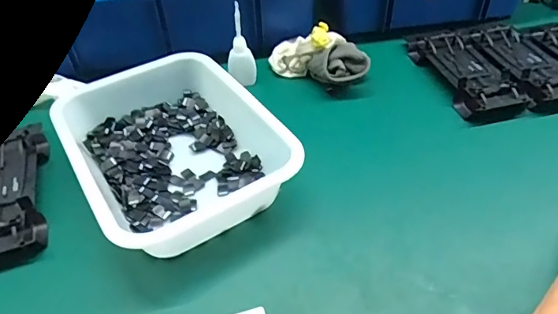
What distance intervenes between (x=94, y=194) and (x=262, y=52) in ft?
1.13

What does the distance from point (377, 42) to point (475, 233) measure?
0.34 m

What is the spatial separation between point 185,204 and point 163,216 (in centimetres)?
2.4

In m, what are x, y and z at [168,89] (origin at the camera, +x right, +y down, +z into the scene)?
(-0.133, -0.081, 0.545)

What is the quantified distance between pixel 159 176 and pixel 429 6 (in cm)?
46.9

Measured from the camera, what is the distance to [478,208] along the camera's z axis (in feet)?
1.50

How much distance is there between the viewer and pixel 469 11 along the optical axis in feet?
2.22

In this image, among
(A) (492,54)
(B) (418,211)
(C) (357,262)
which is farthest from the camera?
(A) (492,54)

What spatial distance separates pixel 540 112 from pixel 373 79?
198mm

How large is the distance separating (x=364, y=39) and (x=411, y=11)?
80mm

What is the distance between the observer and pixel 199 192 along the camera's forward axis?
0.46 m

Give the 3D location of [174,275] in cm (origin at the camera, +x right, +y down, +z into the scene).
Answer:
(-9.1, 10.3, 39.4)

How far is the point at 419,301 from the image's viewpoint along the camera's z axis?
36.9cm

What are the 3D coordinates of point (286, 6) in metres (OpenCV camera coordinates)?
(0.010, -0.197, 0.596)

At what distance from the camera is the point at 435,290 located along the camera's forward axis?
14.72 inches

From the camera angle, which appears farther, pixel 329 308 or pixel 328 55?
pixel 328 55

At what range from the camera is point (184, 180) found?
47.5cm

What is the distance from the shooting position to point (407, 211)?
0.45 m

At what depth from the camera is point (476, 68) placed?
57.2 cm

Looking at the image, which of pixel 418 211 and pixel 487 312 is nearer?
pixel 487 312

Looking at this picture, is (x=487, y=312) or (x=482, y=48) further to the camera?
(x=482, y=48)

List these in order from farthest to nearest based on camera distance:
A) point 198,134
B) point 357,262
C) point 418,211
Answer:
point 198,134 > point 418,211 > point 357,262

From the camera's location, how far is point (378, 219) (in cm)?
44.1
